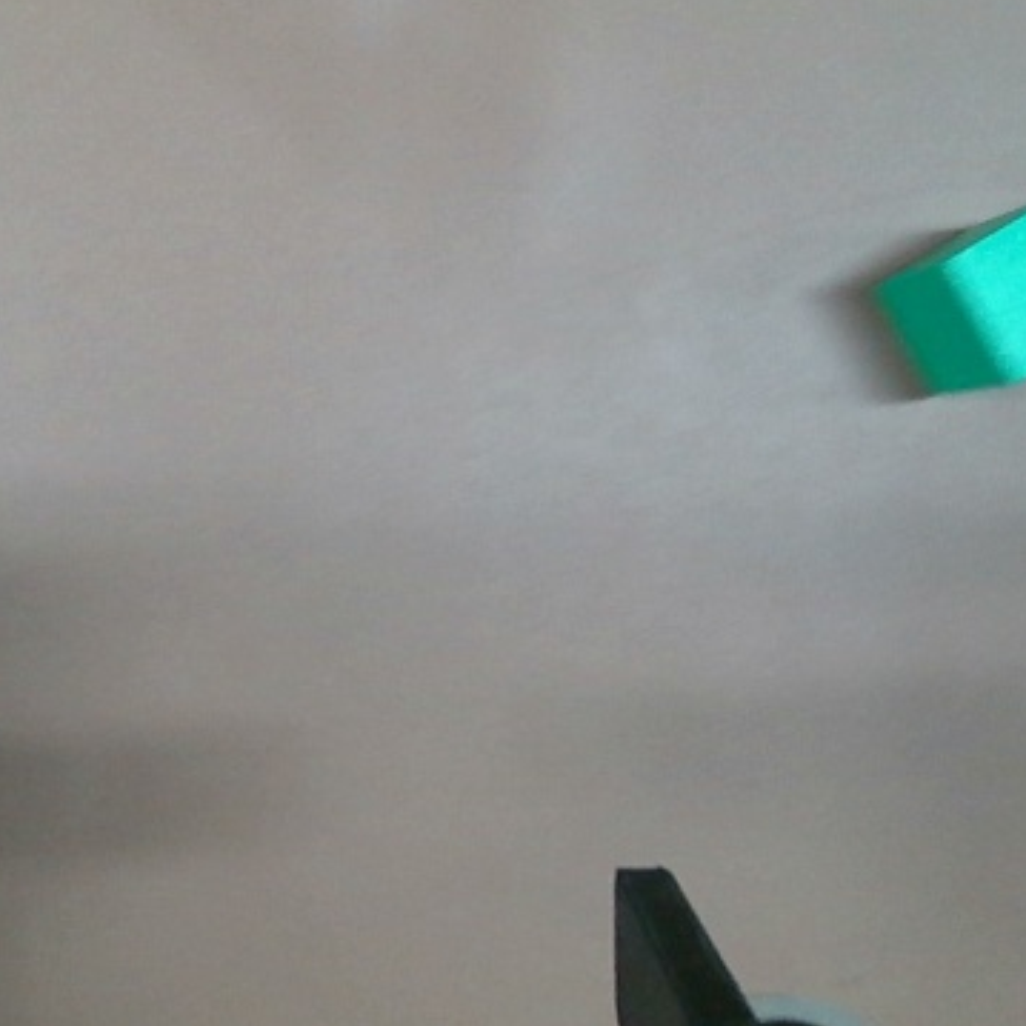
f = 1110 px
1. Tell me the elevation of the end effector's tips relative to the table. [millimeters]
Approximately 234 mm
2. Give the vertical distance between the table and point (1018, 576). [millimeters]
Approximately 0 mm
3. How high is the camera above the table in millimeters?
Approximately 398 mm
